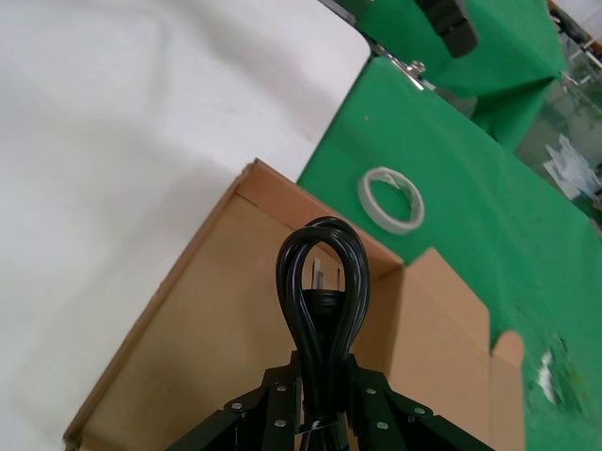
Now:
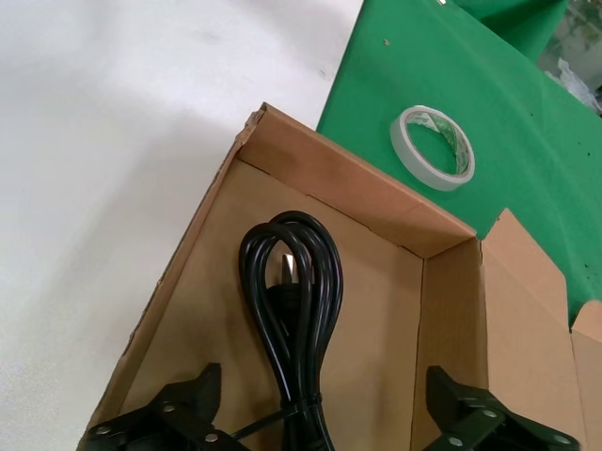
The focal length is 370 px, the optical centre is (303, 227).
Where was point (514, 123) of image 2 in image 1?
[468, 188]
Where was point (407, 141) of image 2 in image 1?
[368, 193]
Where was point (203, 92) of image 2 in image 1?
[219, 146]
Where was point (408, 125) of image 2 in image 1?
[372, 181]
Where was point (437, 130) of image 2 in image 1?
[398, 187]
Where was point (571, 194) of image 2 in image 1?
[513, 250]
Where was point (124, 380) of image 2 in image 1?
[145, 321]
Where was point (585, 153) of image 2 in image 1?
[534, 218]
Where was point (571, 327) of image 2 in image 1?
[492, 351]
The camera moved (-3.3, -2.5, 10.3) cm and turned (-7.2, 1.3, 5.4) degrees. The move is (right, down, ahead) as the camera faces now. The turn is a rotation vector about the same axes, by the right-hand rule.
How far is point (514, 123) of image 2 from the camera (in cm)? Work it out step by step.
In image 1: (468, 188)
Lens distortion: small
With the camera's turn undone = (468, 188) rotated by (7.2, -1.3, -5.4) degrees = (455, 125)
Parallax in x = 455 - 514 = -59 px
Pixels from centre = 455 - 303 = 152 px
Depth = (focal length * move right - pixels from centre * move ahead) / parallax = (370 * (-3.3) - 152 * 10.3) / (-59) = (-1221 - 1565.6) / (-59) = -2786.6 / (-59) = 47.2 cm
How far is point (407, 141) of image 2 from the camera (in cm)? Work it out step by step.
In image 1: (368, 193)
Lens distortion: small
With the camera's turn undone = (368, 193) rotated by (7.2, -1.3, -5.4) degrees = (355, 140)
Parallax in x = 355 - 407 = -52 px
Pixels from centre = 355 - 303 = 52 px
Depth = (focal length * move right - pixels from centre * move ahead) / parallax = (370 * (-3.3) - 52 * 10.3) / (-52) = (-1221 - 535.6) / (-52) = -1756.6 / (-52) = 33.8 cm
